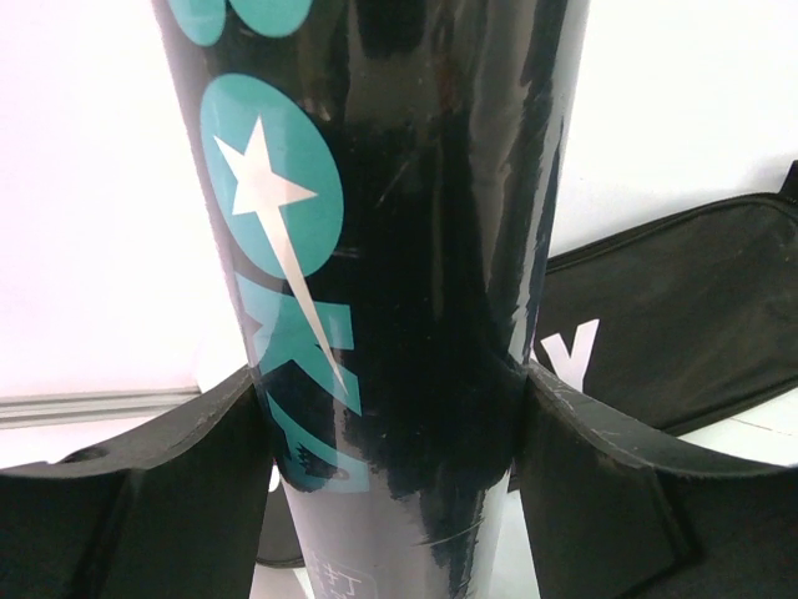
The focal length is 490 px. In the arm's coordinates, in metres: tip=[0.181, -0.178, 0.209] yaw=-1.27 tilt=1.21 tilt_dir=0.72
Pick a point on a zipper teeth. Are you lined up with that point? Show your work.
Zipper teeth: pixel (777, 200)
Going straight down, the gripper lands at: (639, 365)
Gap right in the picture ~ 0.072 m
Gap up in the picture ~ 0.077 m
Picture right, in the arm's axes = (cos(yaw), sin(yaw)) = (cos(-1.27), sin(-1.27)) = (0.296, -0.955)
Picture up, in the arm's axes = (-sin(yaw), cos(yaw)) = (0.955, 0.296)
Move = gap right * picture right + gap up * picture up = 0.072 * (0.296, -0.955) + 0.077 * (0.955, 0.296) = (0.095, -0.046) m
Goal = tip + move = (0.181, -0.178) + (0.095, -0.046) = (0.276, -0.224) m
Distance to move = sqrt(0.095**2 + (-0.046)**2) = 0.106 m
Lined up (within 0.02 m)? 0.106 >= 0.02, so no
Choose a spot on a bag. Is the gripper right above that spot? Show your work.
Bag: pixel (668, 317)
Going straight down, the gripper lands at: (639, 365)
Gap right in the picture ~ 0.019 m
Gap up in the picture ~ 0.025 m
Picture right, in the arm's axes = (cos(yaw), sin(yaw)) = (cos(-1.27), sin(-1.27)) = (0.296, -0.955)
Picture up, in the arm's axes = (-sin(yaw), cos(yaw)) = (0.955, 0.296)
Move = gap right * picture right + gap up * picture up = 0.019 * (0.296, -0.955) + 0.025 * (0.955, 0.296) = (0.029, -0.011) m
Goal = tip + move = (0.181, -0.178) + (0.029, -0.011) = (0.210, -0.189) m
Distance to move = sqrt(0.029**2 + (-0.011)**2) = 0.031 m
Lined up (within 0.02 m)? 0.031 >= 0.02, so no
